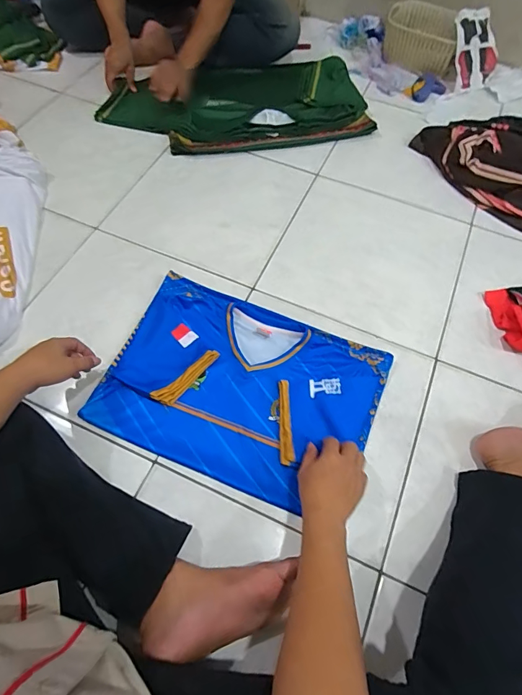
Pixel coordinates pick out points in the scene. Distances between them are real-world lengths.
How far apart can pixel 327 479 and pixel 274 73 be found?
1.251m

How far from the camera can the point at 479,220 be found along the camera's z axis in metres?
0.969

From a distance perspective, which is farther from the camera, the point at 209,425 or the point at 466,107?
the point at 466,107

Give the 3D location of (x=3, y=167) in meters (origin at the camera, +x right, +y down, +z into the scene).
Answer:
(-0.603, -0.421, 0.914)

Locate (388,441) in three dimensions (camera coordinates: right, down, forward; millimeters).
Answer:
(225, 167, 690)

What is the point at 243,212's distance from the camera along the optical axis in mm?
929

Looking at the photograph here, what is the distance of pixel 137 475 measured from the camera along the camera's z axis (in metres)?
0.659

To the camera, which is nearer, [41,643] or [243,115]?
[41,643]

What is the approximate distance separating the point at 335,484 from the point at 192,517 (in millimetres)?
240

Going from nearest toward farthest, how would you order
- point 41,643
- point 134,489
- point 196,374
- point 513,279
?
point 41,643 < point 134,489 < point 196,374 < point 513,279

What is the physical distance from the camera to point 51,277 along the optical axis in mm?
855

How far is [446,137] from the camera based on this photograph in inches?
42.82

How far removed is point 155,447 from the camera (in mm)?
679

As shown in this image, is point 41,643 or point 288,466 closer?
point 41,643

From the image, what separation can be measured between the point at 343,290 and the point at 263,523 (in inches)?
19.21

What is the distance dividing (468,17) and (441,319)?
1052 mm

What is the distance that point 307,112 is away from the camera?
1119mm

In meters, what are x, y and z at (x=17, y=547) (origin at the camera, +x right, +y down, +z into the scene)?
(-0.324, 0.266, 0.520)

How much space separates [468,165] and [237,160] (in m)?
0.603

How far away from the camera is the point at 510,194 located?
970 mm

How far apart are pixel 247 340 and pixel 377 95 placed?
3.262 feet

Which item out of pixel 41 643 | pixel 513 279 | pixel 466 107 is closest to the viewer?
pixel 41 643

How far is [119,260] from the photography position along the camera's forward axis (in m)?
0.873
